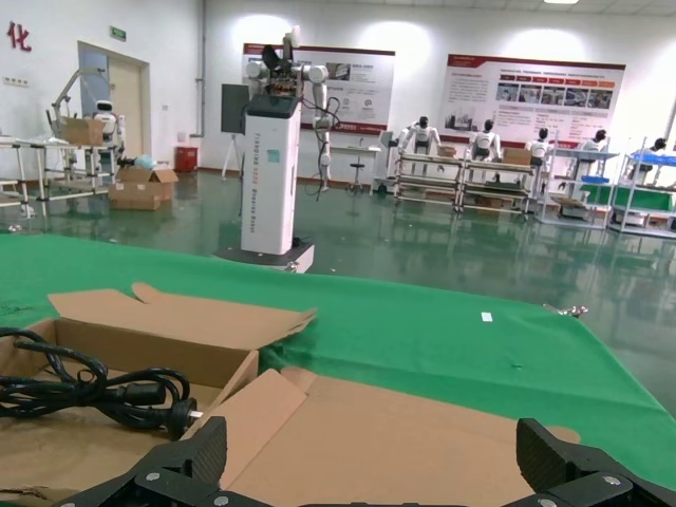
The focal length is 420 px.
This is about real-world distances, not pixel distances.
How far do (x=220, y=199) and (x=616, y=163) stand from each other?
5.478 meters

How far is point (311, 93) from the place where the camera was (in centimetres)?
271.3

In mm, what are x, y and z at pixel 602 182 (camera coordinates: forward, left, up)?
(5387, -3447, 970)

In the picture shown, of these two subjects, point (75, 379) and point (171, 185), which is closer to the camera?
point (75, 379)

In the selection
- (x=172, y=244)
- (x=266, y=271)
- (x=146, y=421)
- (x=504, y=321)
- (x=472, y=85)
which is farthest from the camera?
(x=472, y=85)

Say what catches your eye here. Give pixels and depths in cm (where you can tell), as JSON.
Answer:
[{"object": "single cord", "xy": [100, 394]}, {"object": "brown lid", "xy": [401, 433], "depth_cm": 39.4}]

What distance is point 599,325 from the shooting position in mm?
2683

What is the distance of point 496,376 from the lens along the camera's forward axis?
53.0cm

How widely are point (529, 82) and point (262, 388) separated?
6.902 metres

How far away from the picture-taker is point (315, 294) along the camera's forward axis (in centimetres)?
74.9

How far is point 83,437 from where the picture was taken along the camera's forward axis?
36.4cm

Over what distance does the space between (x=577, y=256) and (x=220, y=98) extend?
18.872 feet

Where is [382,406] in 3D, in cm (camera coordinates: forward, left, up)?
(43.8, -4.5, -15.9)

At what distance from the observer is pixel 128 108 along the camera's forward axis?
5.865 meters

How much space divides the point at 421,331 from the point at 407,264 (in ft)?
9.839

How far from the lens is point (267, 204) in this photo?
8.474 feet

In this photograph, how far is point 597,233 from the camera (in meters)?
5.296

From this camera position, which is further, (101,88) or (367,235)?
(101,88)
